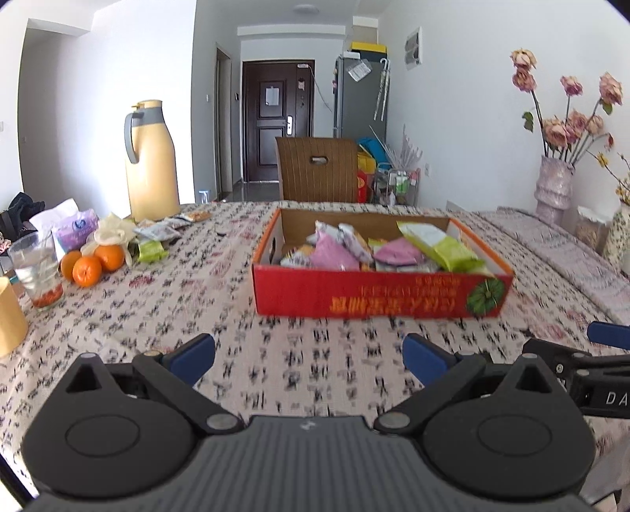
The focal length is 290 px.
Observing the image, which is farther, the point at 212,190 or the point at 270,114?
the point at 270,114

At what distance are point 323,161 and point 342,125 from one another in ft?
6.306

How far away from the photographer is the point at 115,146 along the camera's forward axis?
239.9 cm

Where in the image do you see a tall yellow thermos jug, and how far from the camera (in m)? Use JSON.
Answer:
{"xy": [152, 162], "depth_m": 0.604}

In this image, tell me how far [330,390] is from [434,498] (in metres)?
0.223

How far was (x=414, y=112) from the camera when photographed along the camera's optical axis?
2085 millimetres

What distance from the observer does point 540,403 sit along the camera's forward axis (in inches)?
2.05

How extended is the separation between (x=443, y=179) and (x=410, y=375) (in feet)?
5.741

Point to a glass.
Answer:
(36, 268)

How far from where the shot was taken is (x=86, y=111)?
7.129 feet

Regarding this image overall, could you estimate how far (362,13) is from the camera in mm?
2657

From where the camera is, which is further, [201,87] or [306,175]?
[201,87]

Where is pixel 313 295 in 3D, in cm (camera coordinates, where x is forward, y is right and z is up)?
(32.4, 0.4, -3.5)

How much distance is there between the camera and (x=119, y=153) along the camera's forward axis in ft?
7.997

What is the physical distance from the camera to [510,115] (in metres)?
0.949

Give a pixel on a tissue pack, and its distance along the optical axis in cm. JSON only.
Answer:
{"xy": [75, 230], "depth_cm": 41.1}

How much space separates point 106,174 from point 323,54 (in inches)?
143.53

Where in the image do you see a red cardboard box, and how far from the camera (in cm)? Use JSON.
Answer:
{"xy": [377, 297], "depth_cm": 32.2}

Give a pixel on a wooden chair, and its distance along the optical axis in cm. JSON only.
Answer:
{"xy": [318, 169], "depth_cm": 129.4}

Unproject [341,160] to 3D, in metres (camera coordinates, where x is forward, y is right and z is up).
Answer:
(1.313, 0.147, 0.483)

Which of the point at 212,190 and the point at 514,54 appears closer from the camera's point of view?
the point at 514,54

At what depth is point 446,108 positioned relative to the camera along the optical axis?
1539 mm
